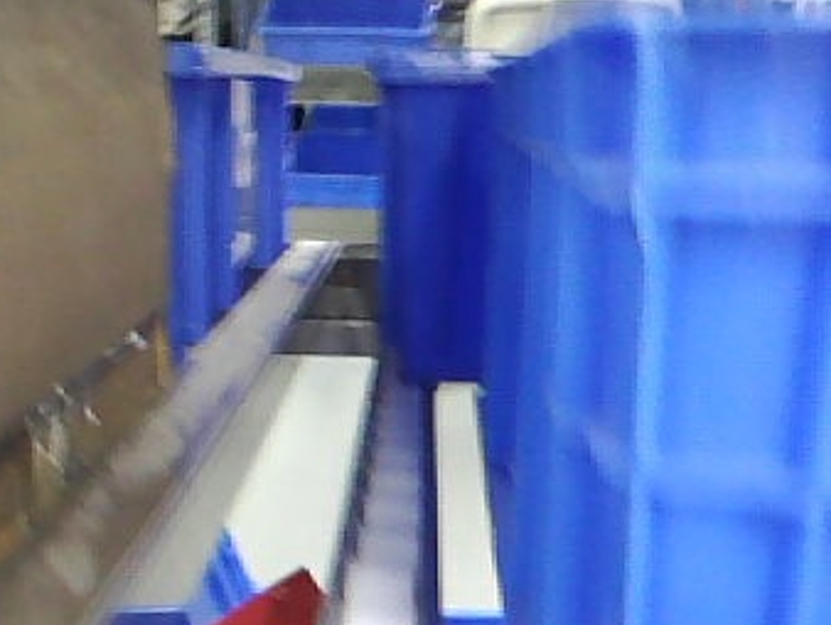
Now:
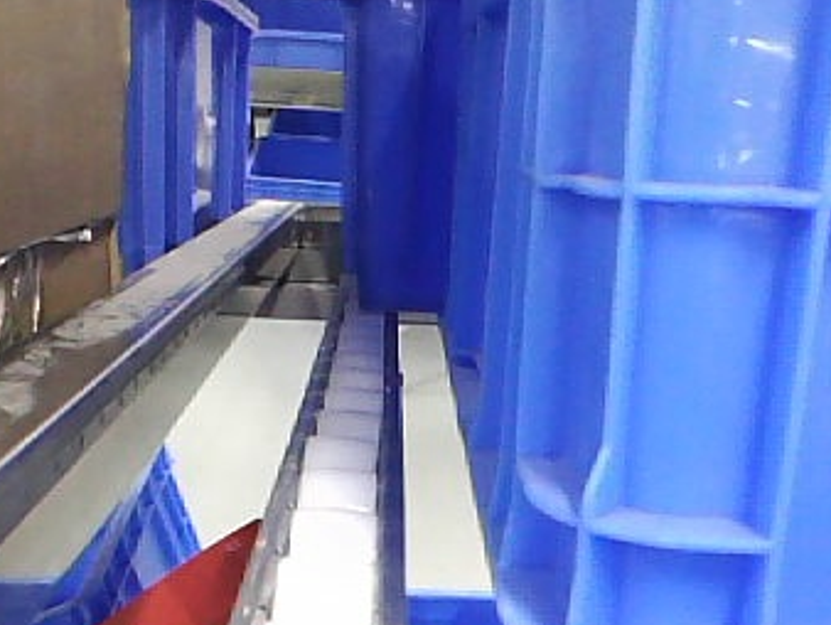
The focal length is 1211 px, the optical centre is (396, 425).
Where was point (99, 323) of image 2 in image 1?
[150, 448]
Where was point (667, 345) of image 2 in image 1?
[677, 607]
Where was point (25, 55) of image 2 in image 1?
[77, 195]
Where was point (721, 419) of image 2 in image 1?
out of view
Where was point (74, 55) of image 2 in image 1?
[122, 175]
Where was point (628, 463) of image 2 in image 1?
out of view
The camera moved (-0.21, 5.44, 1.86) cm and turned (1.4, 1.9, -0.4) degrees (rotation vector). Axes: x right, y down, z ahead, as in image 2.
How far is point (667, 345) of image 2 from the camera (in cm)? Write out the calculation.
In image 1: (677, 607)
Lens distortion: small
Corrected for the turn = (677, 607) rotated by (-1.4, -1.9, 0.4) degrees = (635, 638)
Parallax in y = 638 - 345 = 293 px
Pixels from centre = 638 - 425 = 213 px
Depth = (focal length * move down - pixels from centre * move ahead) / parallax = (1211 * 5.44 - 213 * 1.86) / 293 = (6587.84 - 396.18) / 293 = 6191.66 / 293 = 21.1 cm
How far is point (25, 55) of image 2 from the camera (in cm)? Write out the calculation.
In image 1: (77, 195)
Lens distortion: small
Corrected for the turn = (77, 195) rotated by (-1.4, -1.9, 0.4) degrees = (37, 221)
Parallax in y = 221 - 55 = 166 px
Pixels from centre = 221 - 425 = -204 px
Depth = (focal length * move down - pixels from centre * move ahead) / parallax = (1211 * 5.44 - (-204) * 1.86) / 166 = (6587.84 - (-379.44)) / 166 = 6967.28 / 166 = 42.0 cm
